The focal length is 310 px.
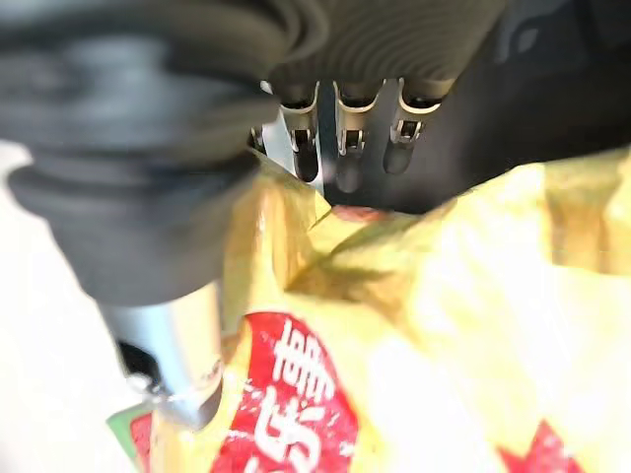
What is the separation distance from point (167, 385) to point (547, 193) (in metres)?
0.144

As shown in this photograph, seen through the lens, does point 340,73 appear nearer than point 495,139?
Yes

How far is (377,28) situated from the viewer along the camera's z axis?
0.207 ft

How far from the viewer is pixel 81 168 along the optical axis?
0.046 metres

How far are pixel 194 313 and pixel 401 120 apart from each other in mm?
110

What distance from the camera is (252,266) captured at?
0.113 meters

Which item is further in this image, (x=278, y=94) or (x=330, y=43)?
(x=278, y=94)

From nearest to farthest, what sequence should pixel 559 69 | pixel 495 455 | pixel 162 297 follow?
pixel 162 297 < pixel 495 455 < pixel 559 69

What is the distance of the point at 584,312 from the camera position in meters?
0.106

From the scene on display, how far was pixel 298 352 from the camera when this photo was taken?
0.351ft

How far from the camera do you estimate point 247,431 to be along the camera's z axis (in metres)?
0.101

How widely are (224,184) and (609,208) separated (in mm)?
129

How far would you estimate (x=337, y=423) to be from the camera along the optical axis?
0.102 m

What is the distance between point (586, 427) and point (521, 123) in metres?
0.157

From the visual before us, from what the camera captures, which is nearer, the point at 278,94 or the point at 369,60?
the point at 369,60

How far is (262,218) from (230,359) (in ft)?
0.165

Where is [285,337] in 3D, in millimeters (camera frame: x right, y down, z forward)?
(-5, 30, 109)

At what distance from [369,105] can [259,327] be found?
98 mm

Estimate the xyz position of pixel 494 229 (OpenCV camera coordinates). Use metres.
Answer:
(0.074, -0.009, 0.121)

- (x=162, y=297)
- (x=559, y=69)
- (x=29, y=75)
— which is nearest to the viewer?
(x=29, y=75)

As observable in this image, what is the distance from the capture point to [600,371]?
0.321 feet

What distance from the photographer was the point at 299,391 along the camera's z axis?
0.103 metres

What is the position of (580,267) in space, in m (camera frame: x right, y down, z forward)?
(0.098, 0.006, 0.110)
